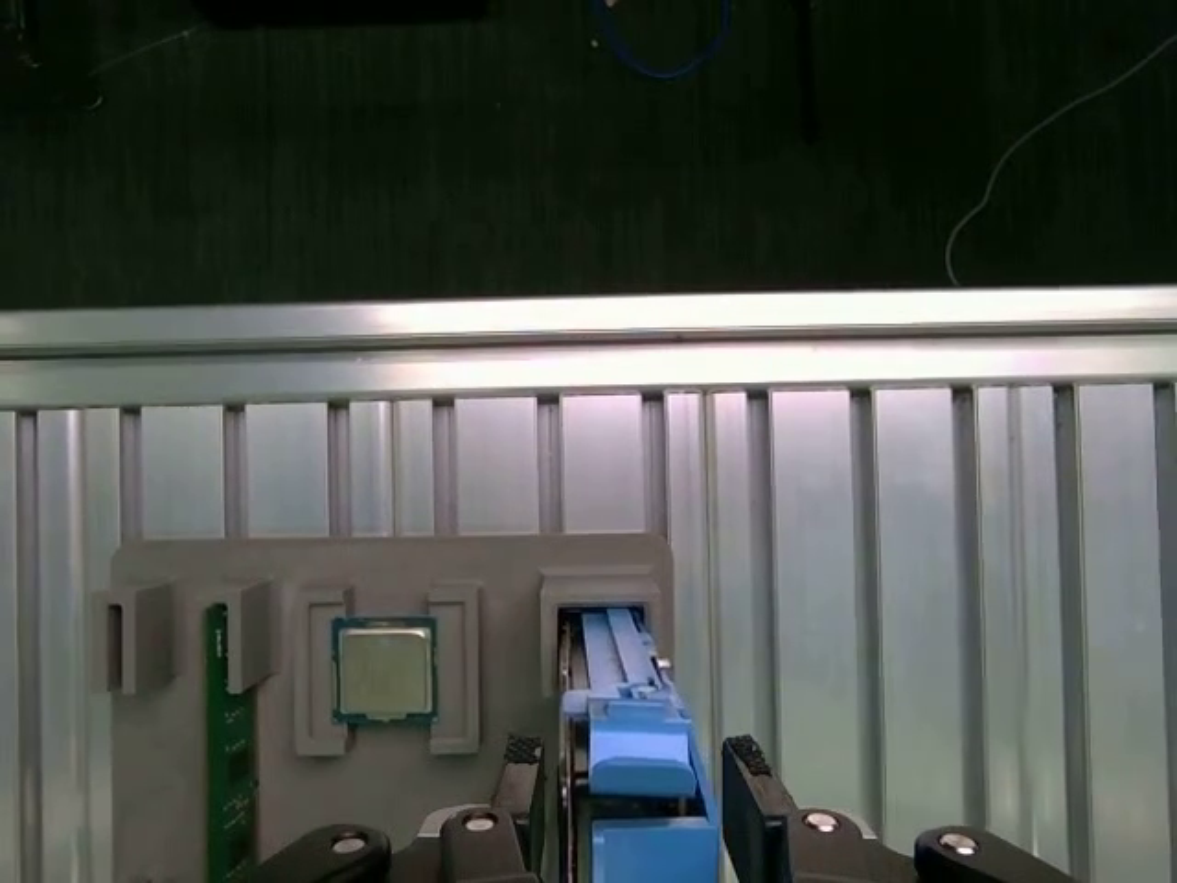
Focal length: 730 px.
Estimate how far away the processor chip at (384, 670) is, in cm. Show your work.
Actual size ≈ 3.6 cm
Edges: (383, 619), (386, 722)
Size in pixels = √((386 - 383)² + (722 - 619)²) = 103 px
Depth = focal length × actual size / size in pixels = 730 × 3.6 / 103 = 25.5 cm
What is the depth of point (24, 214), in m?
1.073
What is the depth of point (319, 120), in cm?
107.4
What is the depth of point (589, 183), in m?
1.074
